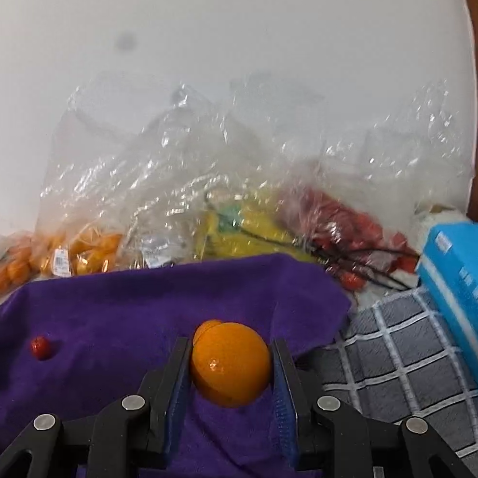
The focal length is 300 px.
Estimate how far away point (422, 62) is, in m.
0.265
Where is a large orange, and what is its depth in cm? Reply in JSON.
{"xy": [229, 364], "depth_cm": 10.2}
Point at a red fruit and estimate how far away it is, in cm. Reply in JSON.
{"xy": [39, 346], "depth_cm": 25.2}
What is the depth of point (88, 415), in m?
0.203
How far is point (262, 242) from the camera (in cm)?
29.4
